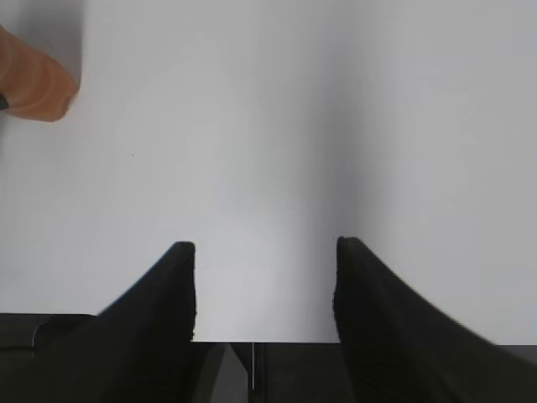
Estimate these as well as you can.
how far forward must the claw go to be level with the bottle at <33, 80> The bottle at <33, 80>: 0.231 meters.
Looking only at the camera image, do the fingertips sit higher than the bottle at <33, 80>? No.
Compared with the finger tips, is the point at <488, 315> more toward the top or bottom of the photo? The point at <488, 315> is closer to the bottom edge than the finger tips.
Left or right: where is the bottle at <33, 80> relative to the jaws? My answer: left.
